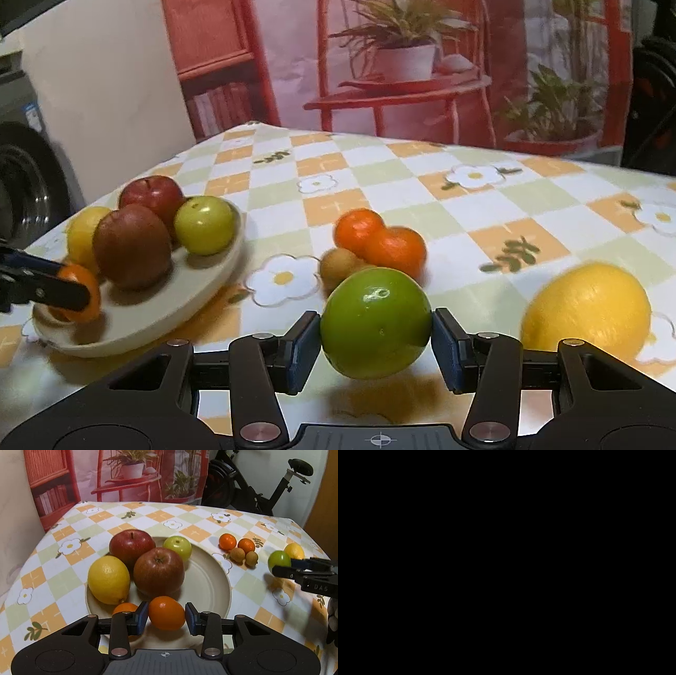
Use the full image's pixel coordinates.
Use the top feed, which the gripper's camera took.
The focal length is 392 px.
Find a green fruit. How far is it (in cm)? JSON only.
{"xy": [376, 324], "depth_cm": 12.7}
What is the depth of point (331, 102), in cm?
87.5
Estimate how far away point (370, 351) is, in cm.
12.7
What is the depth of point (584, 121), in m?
1.005
